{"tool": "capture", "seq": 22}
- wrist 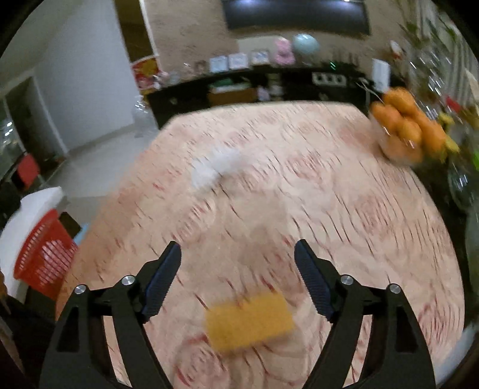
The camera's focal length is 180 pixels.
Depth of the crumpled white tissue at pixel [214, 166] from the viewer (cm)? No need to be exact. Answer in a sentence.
The range from the camera to the crumpled white tissue at pixel [214, 166] is 28 cm.
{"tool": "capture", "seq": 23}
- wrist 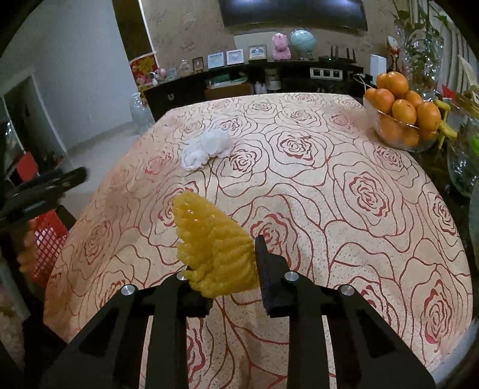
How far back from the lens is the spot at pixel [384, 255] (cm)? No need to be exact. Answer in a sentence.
In camera coordinates, the spot at pixel [384, 255] has a depth of 14 cm.
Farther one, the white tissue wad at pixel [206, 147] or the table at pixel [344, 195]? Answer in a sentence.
Looking at the white tissue wad at pixel [206, 147] and the table at pixel [344, 195], the one further back is the white tissue wad.
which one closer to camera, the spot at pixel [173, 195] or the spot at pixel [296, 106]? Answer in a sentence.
In the comparison between the spot at pixel [173, 195] and the spot at pixel [296, 106], the closer to the camera is the spot at pixel [173, 195].
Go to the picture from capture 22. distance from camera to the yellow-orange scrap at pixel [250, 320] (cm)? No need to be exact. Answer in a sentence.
Looking through the camera, the yellow-orange scrap at pixel [250, 320] is about 14 cm away.
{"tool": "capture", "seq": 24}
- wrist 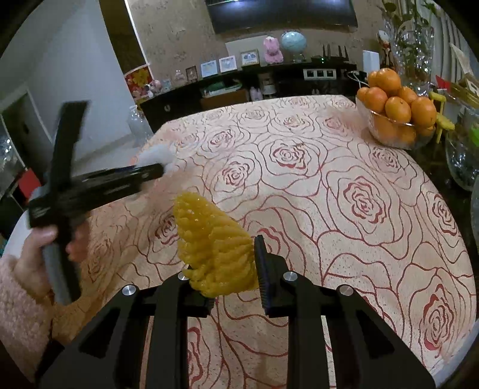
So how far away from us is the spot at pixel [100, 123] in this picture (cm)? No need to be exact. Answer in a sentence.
Measured from the camera, the spot at pixel [100, 123] is 186 cm away.
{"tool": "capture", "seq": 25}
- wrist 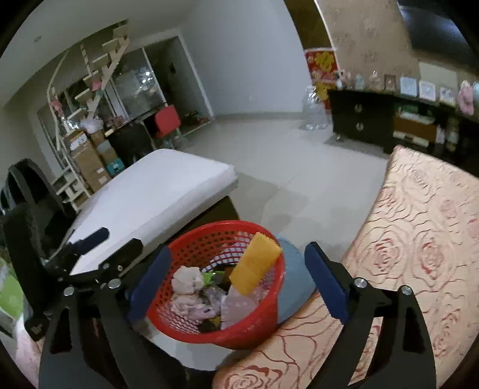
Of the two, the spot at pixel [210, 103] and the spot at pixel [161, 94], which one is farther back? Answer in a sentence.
Of the spot at pixel [210, 103] and the spot at pixel [161, 94], the more remote from the camera is the spot at pixel [210, 103].
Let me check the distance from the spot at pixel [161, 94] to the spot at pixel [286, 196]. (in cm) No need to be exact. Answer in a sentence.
distance from the spot at pixel [161, 94] to the spot at pixel [286, 196] is roughly 317 cm
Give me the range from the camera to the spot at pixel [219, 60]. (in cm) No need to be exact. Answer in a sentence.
The distance between the lens and the spot at pixel [219, 60] is 230 cm.
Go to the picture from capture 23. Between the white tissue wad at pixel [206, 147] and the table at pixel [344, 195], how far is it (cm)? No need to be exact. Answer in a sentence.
Measured in 3D, the distance from the table at pixel [344, 195] to the white tissue wad at pixel [206, 147] is 20 cm.
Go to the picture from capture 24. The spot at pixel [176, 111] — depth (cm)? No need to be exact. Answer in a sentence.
Judging by eye, the spot at pixel [176, 111] is 130 cm from the camera.
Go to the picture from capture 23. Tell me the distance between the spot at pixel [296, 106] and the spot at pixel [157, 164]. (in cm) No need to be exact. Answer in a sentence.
The spot at pixel [296, 106] and the spot at pixel [157, 164] sit about 36 cm from each other.
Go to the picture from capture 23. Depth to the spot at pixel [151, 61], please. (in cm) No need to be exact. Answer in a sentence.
The depth of the spot at pixel [151, 61] is 133 cm.
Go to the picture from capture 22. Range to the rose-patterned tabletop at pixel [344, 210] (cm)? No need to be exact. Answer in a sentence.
Measured from the camera, the rose-patterned tabletop at pixel [344, 210] is 22 cm away.
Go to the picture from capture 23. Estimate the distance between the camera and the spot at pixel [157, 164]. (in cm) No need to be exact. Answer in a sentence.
Looking through the camera, the spot at pixel [157, 164] is about 33 cm away.
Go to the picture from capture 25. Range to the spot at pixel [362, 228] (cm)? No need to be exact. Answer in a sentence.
The spot at pixel [362, 228] has a depth from the camera of 27 cm.
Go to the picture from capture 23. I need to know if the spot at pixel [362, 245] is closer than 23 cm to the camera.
yes
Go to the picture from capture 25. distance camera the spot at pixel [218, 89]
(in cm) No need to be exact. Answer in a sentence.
The depth of the spot at pixel [218, 89] is 285 cm.
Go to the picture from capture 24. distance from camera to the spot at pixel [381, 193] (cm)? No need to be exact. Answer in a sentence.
The spot at pixel [381, 193] sits 19 cm from the camera.
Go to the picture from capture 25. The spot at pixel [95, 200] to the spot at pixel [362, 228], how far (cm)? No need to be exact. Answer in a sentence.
The 3D distance between the spot at pixel [95, 200] and the spot at pixel [362, 228] comes to 112 cm.
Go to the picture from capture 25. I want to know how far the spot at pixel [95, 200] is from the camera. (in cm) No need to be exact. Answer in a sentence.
From the lens, the spot at pixel [95, 200] is about 78 cm away.
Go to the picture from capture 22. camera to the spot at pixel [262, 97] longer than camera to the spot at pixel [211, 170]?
yes
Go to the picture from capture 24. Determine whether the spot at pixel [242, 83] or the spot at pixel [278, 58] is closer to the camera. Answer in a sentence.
Between the spot at pixel [242, 83] and the spot at pixel [278, 58], the one that comes first in depth is the spot at pixel [278, 58].
